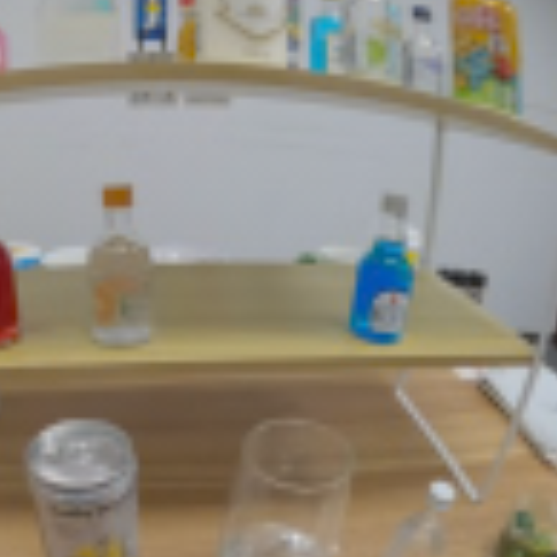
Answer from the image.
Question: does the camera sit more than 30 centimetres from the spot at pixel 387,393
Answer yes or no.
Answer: Yes

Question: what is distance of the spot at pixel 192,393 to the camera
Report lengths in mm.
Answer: Roughly 544 millimetres

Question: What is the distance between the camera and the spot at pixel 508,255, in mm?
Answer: Roughly 2610 millimetres

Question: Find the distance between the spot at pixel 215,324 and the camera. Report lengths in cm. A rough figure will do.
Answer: Roughly 34 centimetres

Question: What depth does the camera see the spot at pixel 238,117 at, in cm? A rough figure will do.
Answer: Roughly 202 centimetres

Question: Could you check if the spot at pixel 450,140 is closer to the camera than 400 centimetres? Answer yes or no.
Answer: Yes

